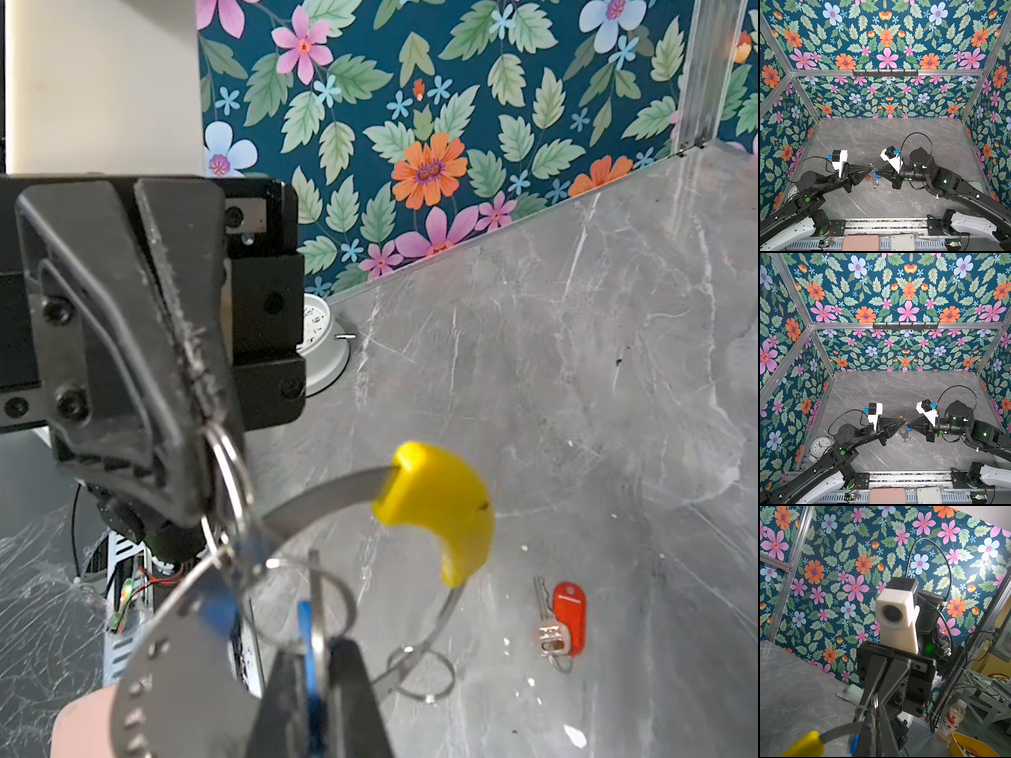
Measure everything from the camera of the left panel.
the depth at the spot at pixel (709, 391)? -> 52.2 centimeters
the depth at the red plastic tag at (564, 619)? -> 41.5 centimeters
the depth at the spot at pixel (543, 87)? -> 71.6 centimeters
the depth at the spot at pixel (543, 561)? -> 44.7 centimeters
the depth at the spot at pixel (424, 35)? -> 62.5 centimeters
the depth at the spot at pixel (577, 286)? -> 63.9 centimeters
